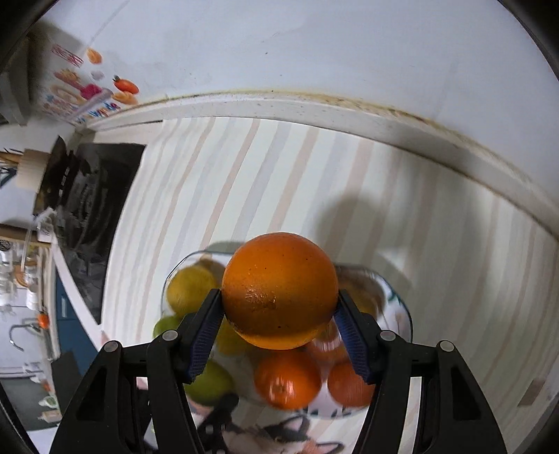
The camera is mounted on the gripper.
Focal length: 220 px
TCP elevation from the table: 0.082 metres
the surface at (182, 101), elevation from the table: 0.040 metres
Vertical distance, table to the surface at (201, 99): 0.039 metres
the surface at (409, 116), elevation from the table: 0.041 metres
